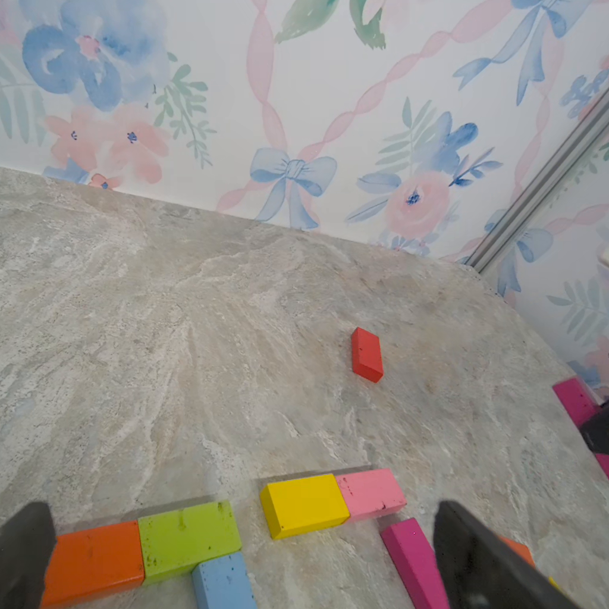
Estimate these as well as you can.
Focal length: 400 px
<question>Is the pink block at (572,391) still farther away than 6.9cm along the line the tool tip is pointing?
[A] No
[B] Yes</question>
<answer>B</answer>
<question>How big is the gap between the gripper tips and the blue block at (227,606)?
[A] 4.1cm
[B] 16.0cm
[C] 8.1cm</question>
<answer>B</answer>
<question>How should I move, left or right, to get my gripper in line with the pink block at (572,391)?
[A] right
[B] left</question>
<answer>A</answer>
<question>Would you say the orange block at (96,567) is left or right of the gripper?
[A] left
[B] right</question>
<answer>A</answer>
<question>Which side would I find the green block at (191,534) on relative to my fingers, left or right?
[A] right
[B] left</question>
<answer>B</answer>
<question>How far must the fingertips go to be at the yellow block at (303,505)?
[A] 32.6cm
[B] 20.1cm</question>
<answer>B</answer>
<question>how far till the fingertips are even with the green block at (191,534)
[A] 8.4cm
[B] 4.3cm
[C] 2.2cm</question>
<answer>A</answer>
